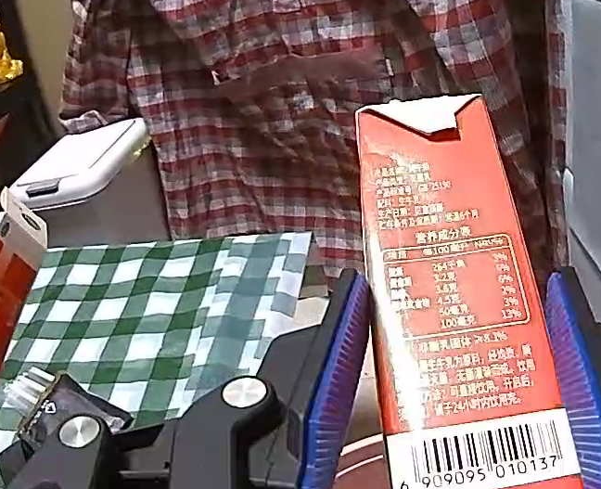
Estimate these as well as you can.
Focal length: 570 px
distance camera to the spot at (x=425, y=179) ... 135 millimeters
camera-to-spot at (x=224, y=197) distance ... 973 millimeters
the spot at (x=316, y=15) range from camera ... 670 millimeters
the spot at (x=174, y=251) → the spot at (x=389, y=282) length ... 507 millimeters
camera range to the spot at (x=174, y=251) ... 602 millimeters
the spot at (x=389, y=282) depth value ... 120 millimeters
